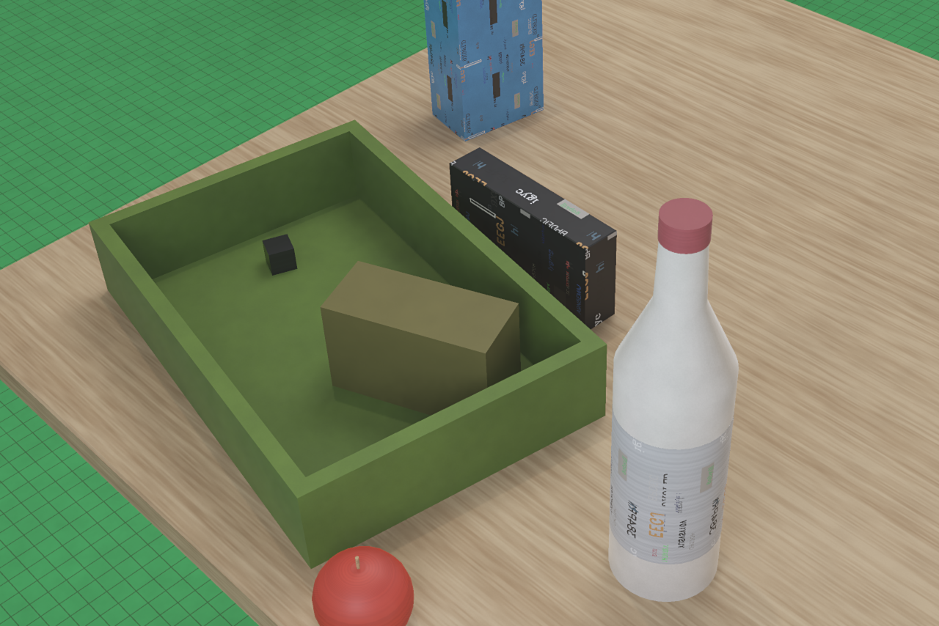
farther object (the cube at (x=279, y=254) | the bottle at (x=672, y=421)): The cube.
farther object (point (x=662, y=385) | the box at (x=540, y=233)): The box at (x=540, y=233).
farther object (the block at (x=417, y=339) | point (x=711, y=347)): The block at (x=417, y=339).
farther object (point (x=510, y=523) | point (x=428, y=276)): Point (x=428, y=276).
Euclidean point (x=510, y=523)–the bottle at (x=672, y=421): 0.213 meters.
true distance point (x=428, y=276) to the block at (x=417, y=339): 0.186 meters.
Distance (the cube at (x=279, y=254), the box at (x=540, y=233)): 0.238 meters.
